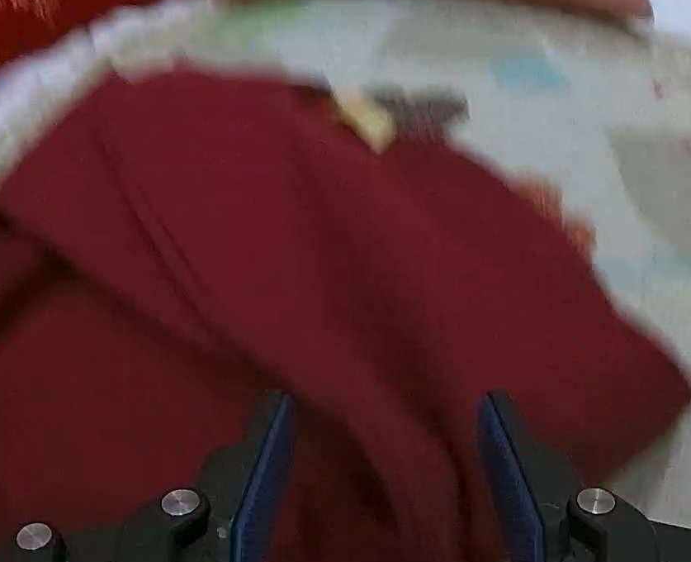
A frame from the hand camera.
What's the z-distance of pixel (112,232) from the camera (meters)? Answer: Somewhere near 0.250 meters.
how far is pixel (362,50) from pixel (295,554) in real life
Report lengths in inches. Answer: Best guess: 13.8 inches.
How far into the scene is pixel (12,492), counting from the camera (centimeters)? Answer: 16.7 centimeters.
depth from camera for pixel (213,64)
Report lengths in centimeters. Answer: Roughly 38.7 centimeters from the viewpoint.
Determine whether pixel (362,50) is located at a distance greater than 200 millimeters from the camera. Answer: Yes
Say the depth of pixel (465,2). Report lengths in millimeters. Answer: Looks like 403 millimeters.
